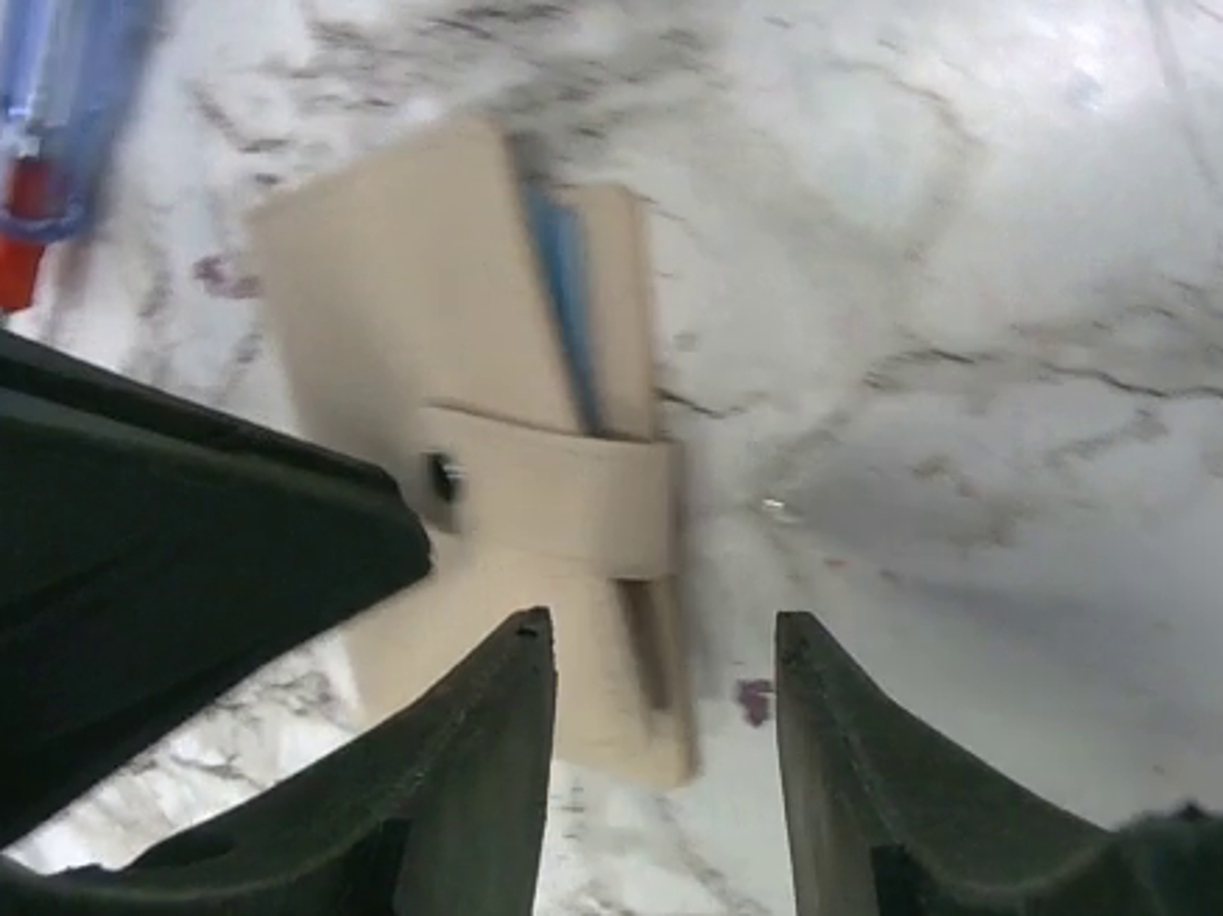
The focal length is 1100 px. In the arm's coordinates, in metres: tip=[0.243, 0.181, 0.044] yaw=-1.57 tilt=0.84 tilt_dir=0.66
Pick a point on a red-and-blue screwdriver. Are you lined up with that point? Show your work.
Red-and-blue screwdriver: pixel (68, 12)
Spot straight below the gripper: (776, 577)
Offset right in the picture ≈ -0.151 m
Offset up in the picture ≈ 0.099 m
Picture right, in the arm's axes = (cos(yaw), sin(yaw)) = (cos(-1.57), sin(-1.57)) = (0.001, -1.000)
Picture up, in the arm's axes = (-sin(yaw), cos(yaw)) = (1.000, 0.001)
Move = offset right * picture right + offset up * picture up = -0.151 * (0.001, -1.000) + 0.099 * (1.000, 0.001) = (0.099, 0.151) m
Goal = tip + move = (0.243, 0.181) + (0.099, 0.151) = (0.342, 0.332) m
Length of the move = sqrt(0.099^2 + 0.151^2) = 0.181 m
Lined up (within 0.02 m)? 0.181 >= 0.02, so no
